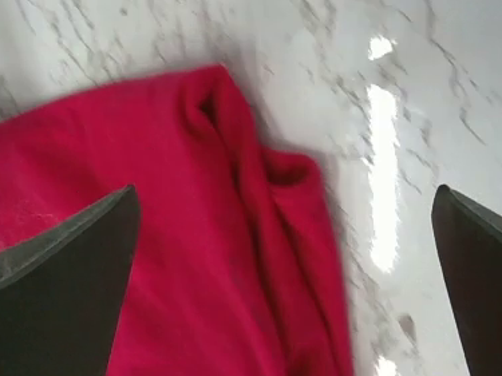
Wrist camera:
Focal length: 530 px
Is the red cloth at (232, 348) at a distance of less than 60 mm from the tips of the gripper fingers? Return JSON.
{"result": false}
